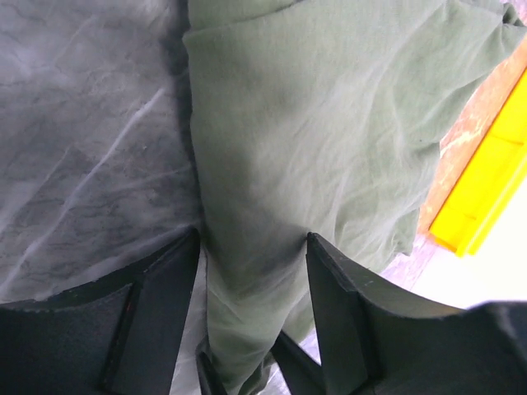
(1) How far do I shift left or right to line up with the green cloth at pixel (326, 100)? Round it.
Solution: right: 0.03m
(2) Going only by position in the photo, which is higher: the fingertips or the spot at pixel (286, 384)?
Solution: the fingertips
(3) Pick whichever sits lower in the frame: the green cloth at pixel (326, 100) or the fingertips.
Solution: the fingertips
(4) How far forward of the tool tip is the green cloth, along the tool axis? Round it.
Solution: 0.04m
